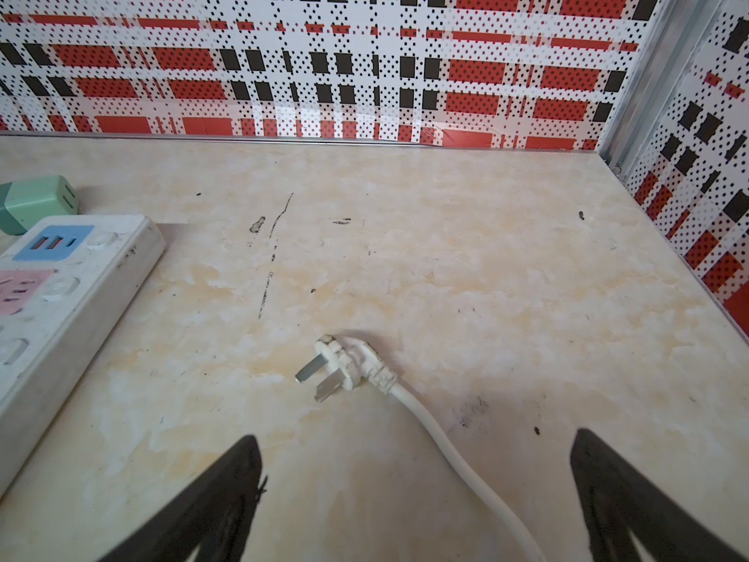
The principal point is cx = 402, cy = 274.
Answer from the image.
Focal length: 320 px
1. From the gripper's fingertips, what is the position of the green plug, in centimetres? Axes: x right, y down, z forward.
(-30.9, -11.7, 17.3)
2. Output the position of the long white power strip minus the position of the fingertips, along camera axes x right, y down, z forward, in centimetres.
(-22.1, -3.1, 9.2)
